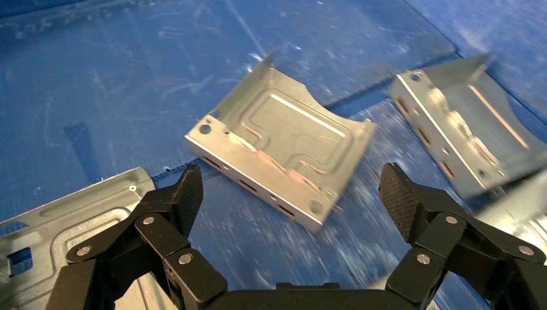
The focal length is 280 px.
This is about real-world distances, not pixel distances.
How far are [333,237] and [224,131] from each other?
0.107 m

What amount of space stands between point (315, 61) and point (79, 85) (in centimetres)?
21.7

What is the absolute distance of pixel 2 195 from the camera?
0.636 ft

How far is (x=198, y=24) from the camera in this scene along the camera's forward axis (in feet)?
0.959

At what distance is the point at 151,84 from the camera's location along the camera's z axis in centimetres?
25.0

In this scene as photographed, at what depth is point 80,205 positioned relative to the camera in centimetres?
18.6

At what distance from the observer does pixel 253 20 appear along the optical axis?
30.0cm

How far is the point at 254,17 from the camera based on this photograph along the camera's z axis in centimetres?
30.2

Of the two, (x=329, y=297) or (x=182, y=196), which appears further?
(x=182, y=196)

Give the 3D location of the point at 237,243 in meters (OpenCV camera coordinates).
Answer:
(-0.025, 0.057, 0.189)

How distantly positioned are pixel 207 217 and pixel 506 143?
10.09 inches

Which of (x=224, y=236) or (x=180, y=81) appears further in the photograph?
(x=180, y=81)

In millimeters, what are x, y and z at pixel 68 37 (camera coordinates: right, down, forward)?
(-202, -119, 273)

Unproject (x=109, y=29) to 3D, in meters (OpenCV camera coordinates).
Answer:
(-0.167, -0.131, 0.282)

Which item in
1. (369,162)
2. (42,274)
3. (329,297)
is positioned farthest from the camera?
(369,162)

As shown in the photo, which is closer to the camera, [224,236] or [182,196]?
[182,196]

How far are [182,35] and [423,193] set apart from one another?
10.42 inches

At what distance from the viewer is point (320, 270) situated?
0.605 feet

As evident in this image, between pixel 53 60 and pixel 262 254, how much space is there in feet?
0.853

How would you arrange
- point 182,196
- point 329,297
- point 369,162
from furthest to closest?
1. point 369,162
2. point 182,196
3. point 329,297

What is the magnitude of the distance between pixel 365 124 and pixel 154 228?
0.628ft

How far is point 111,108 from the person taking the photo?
23.4 cm

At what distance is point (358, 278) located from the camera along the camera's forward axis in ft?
0.602
